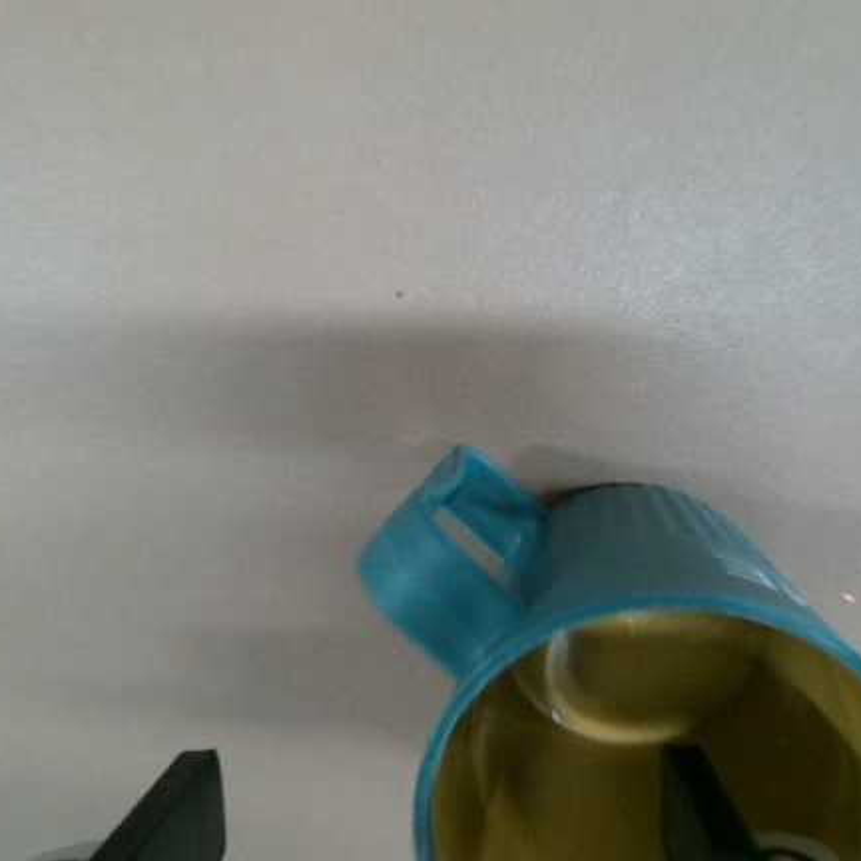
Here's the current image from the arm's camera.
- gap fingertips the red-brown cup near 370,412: Red-brown cup not visible.
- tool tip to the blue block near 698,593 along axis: No blue block in this image.
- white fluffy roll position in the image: White fluffy roll not visible.
